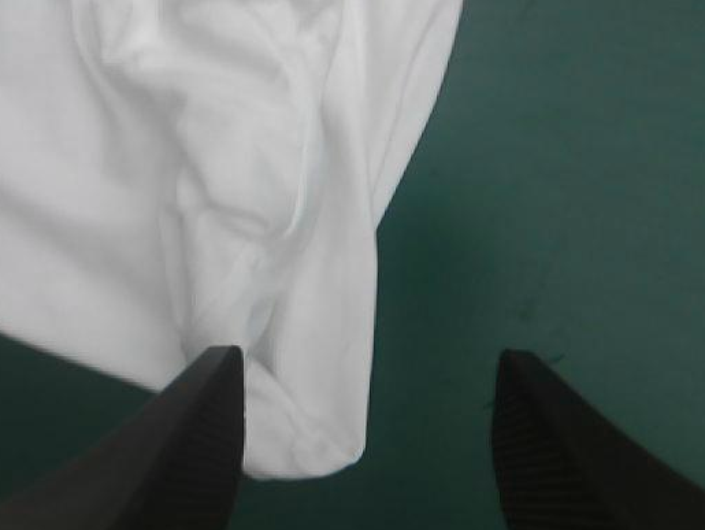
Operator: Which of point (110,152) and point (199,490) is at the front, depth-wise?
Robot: point (199,490)
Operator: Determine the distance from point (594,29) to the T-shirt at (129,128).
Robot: approximately 190 mm
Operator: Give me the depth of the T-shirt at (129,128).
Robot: approximately 274 mm
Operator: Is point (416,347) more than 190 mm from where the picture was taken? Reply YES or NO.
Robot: YES
